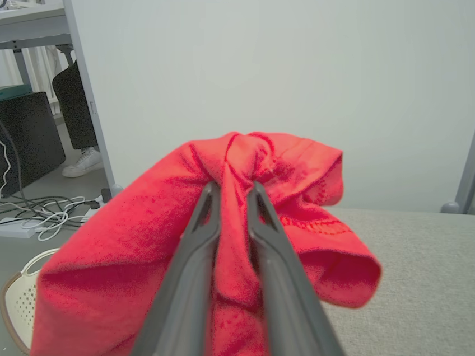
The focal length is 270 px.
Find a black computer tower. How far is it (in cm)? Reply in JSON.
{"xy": [23, 112], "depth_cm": 150.9}
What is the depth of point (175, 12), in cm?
63.8
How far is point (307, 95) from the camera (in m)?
0.66
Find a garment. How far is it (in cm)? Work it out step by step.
Location: (68, 88)
Opposite edges: (63, 70), (84, 148)
Size in the image = √((84 - 63)² + (148 - 70)²) = 81 px
Physical size ≈ 44.8 cm
Distance from the camera = focal length · physical size / size in the image = 270 · 44.8 / 81 = 149.3 cm
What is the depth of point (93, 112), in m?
0.80
